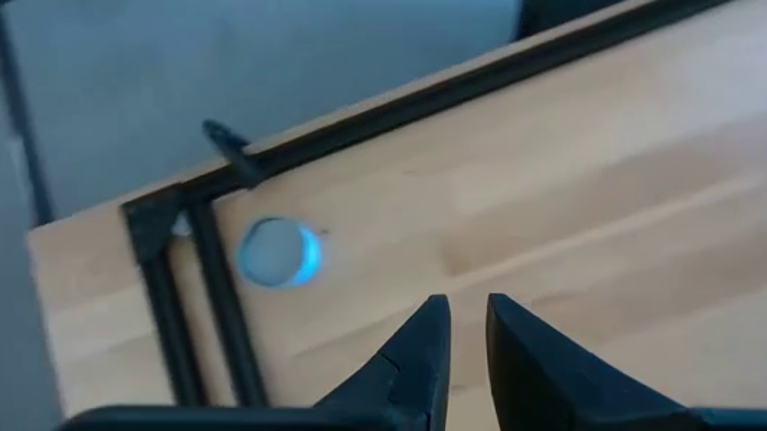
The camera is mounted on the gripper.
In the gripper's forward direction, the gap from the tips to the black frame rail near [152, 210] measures 0.312 meters.
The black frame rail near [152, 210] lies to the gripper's left.
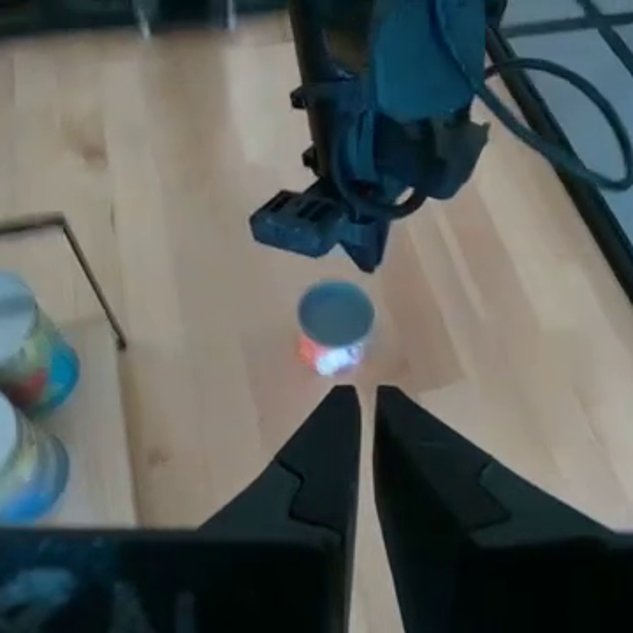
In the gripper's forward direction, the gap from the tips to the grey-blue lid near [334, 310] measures 0.342 meters.
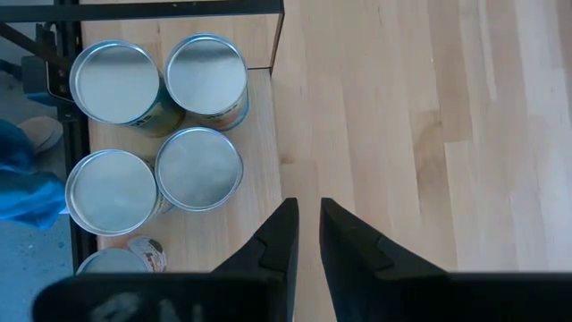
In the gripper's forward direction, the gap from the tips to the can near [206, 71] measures 0.157 meters.
